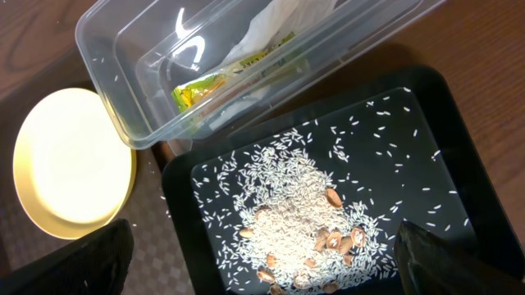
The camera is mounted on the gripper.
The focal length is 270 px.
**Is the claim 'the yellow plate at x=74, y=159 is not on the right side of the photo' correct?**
yes

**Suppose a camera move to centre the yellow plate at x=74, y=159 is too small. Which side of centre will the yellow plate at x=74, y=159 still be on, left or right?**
left

